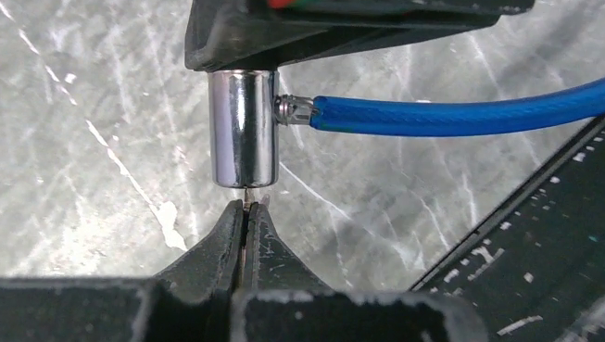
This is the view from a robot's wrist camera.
Q1. Depth reading at the black rail at (x=543, y=217)?
A1. approximately 241 millimeters

Q2. Which is nearer to the camera, would you say: the spot at (x=36, y=7) or the thin metal key at (x=246, y=203)?
A2. the thin metal key at (x=246, y=203)

Q3. In terms of distance from the camera, does the spot at (x=258, y=157) exceed the spot at (x=463, y=274)?
A3. no

Q4. Could you estimate how far the spot at (x=523, y=230) is from the camera?
A4. approximately 240 millimeters

